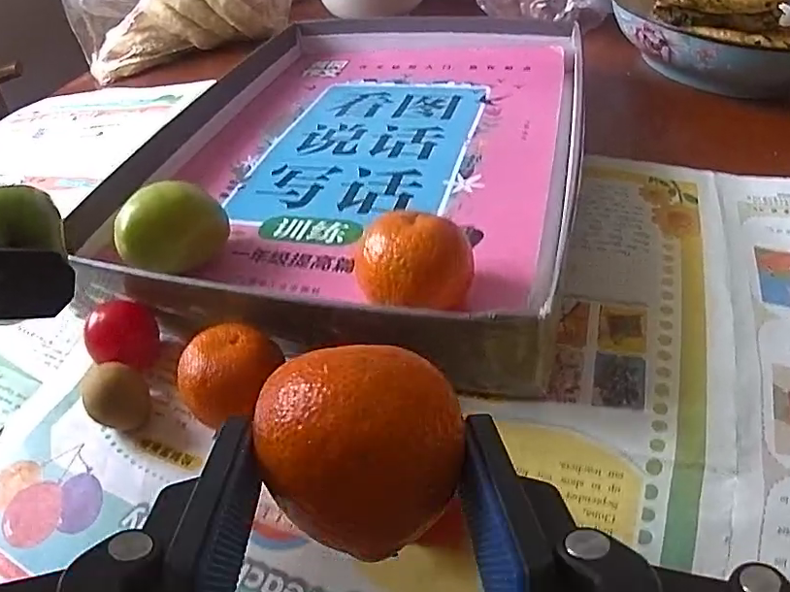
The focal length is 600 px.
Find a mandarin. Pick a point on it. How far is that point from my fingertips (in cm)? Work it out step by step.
Where the fingertips would meet: pixel (366, 440), depth ≈ 12.9 cm
Mandarin: pixel (357, 448), depth ≈ 10.0 cm
Forward = object depth - fingertip depth = 10.0 - 12.9 = -2.9 cm
Right of the fingertips ≈ -0.2 cm
Down from the fingertips ≈ -0.7 cm
Distance = √(forward² + right² + down²) = √((-2.9)² + (-0.2)² + (-0.7)²) = 3.0 cm
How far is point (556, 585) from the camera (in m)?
0.072
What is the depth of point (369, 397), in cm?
10.4
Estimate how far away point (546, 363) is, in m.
0.189
